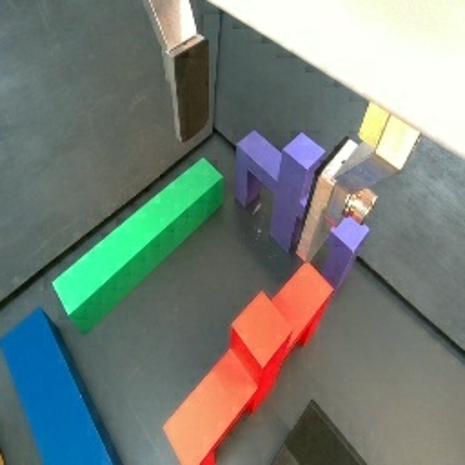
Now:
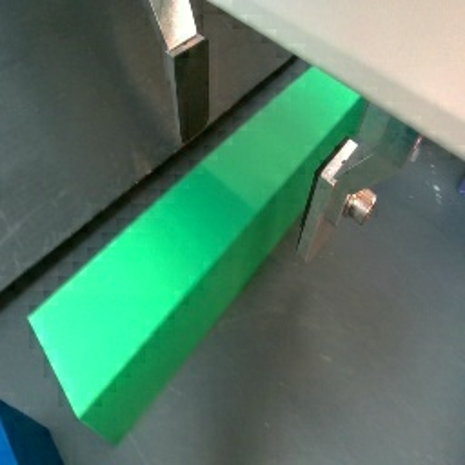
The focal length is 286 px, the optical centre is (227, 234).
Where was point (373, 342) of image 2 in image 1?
[198, 304]
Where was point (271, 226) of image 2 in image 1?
[159, 249]
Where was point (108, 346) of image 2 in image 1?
[80, 294]
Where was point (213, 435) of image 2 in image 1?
[122, 334]
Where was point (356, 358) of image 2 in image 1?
[189, 310]
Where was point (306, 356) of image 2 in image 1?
[167, 307]
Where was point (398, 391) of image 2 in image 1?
[202, 323]
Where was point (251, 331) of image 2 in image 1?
[146, 295]
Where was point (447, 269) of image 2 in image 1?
[245, 274]
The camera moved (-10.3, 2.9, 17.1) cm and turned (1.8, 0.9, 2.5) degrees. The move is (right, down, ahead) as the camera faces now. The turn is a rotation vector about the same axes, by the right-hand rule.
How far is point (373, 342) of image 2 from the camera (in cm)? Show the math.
Same point in image 1: (198, 304)
Lens distortion: small, but non-square pixels can throw off triangulation
Estimated depth ~ 13.4 cm
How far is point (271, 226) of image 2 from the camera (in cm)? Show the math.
Same point in image 1: (159, 249)
Lens distortion: small
Corrected for the turn = (159, 249) rotated by (-1.8, -0.9, -2.5) degrees = (155, 261)
Parallax in x = 155 - 271 = -116 px
Pixels from centre = 155 - 227 = -72 px
Depth = (focal length * move right - pixels from centre * move ahead) / parallax = (286 * (-10.3) - (-72) * 17.1) / (-116) = (-2945.8 - (-1231.2)) / (-116) = -1714.6 / (-116) = 14.8 cm
